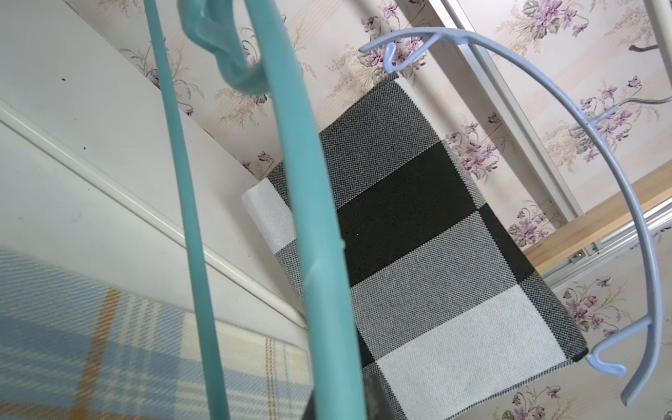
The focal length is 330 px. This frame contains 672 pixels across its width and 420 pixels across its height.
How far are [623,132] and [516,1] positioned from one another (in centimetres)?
30.9

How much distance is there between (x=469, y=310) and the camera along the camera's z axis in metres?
0.30

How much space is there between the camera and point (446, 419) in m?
0.29

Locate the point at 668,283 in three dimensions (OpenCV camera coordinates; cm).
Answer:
(59.3, 12.3, 57.4)

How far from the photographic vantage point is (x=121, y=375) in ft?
0.75

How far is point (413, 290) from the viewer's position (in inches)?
12.84

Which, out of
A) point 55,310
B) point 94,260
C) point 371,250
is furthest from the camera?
point 371,250

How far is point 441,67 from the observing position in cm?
52.4

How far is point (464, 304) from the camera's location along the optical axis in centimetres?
30.0

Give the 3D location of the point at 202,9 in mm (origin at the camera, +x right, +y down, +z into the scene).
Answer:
(-43, -60, 105)

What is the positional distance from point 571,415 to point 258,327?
0.57m

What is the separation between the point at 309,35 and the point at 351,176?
0.25m

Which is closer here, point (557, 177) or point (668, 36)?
point (668, 36)

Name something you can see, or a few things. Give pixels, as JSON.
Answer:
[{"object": "pale blue hanger", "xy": [656, 278]}]

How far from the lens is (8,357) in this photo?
0.19 m

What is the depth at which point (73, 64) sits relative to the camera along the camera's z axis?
381 mm

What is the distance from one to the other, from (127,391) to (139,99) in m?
0.35

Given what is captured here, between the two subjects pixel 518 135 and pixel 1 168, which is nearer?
pixel 1 168
